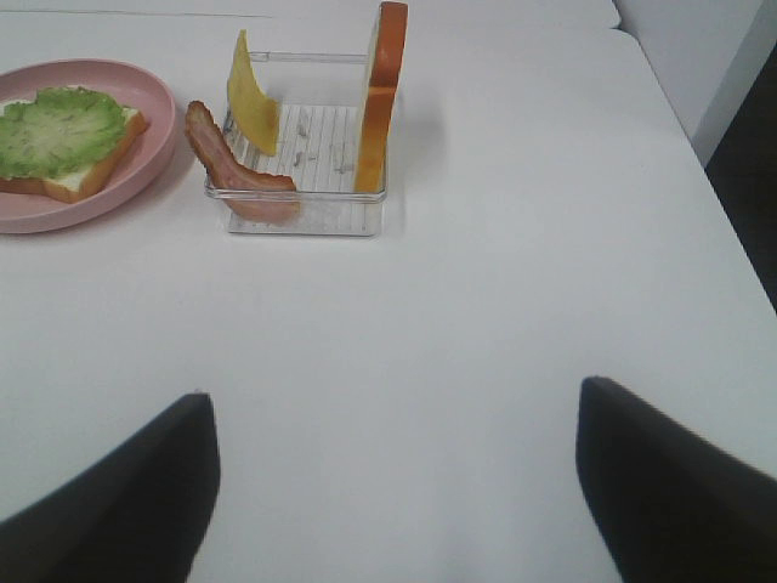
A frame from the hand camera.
Seen from the wrist camera, if the bacon strip were carried over to a box held by the gripper, which way would the bacon strip move, left or right? Format: JSON
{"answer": "right"}
If the bacon strip were removed, would the number of items to the left of the gripper, from the camera's view, go down? Format: JSON
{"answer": "yes"}
